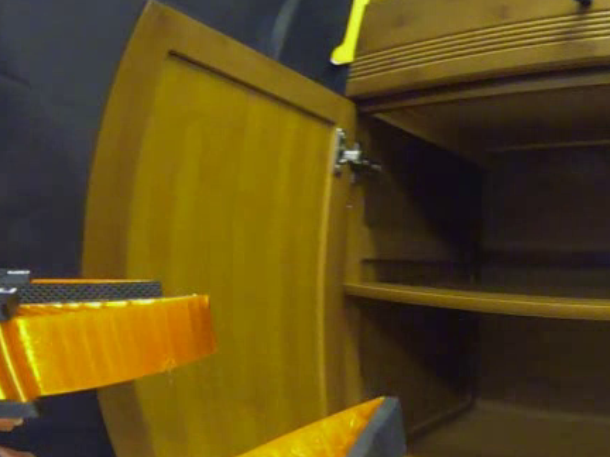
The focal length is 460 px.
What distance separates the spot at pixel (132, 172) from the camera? roughly 32.0 centimetres
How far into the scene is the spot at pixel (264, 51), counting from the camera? roughly 118.8 centimetres
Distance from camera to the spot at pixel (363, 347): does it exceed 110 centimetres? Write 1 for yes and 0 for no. 0
